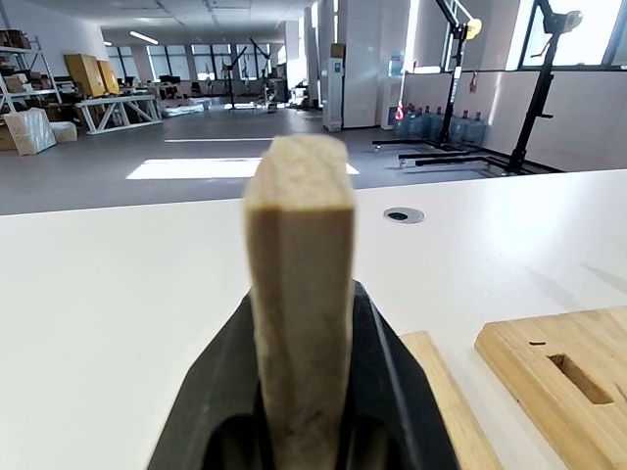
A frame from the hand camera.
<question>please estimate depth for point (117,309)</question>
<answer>Roughly 10.6 inches</answer>
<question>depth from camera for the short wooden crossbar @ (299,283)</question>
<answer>Roughly 2.0 inches</answer>
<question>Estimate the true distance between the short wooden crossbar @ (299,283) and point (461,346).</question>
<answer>Roughly 8.7 inches</answer>
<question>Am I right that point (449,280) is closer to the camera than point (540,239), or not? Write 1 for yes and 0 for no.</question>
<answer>1</answer>
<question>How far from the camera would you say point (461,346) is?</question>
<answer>Roughly 8.9 inches</answer>
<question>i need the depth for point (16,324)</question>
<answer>Roughly 10.0 inches</answer>
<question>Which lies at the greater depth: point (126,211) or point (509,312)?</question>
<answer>Point (126,211)</answer>
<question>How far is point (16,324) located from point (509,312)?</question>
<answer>Roughly 16.8 inches</answer>
